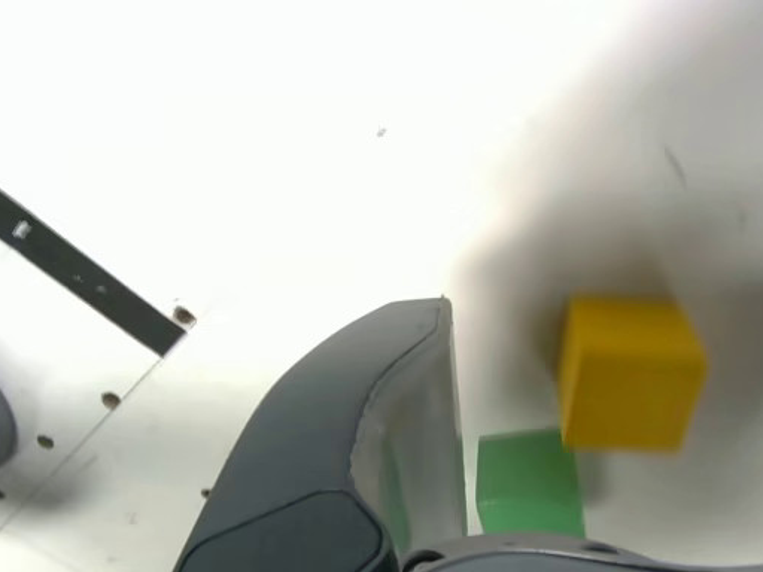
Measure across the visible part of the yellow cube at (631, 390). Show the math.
Physical span ≈ 5.4 cm
Edges: (630, 448), (634, 299)
Span in pixels = √((634 - 630)² + (448 - 299)²) = 149 px
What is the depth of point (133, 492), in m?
0.295
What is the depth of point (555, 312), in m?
0.220
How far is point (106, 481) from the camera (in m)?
0.292
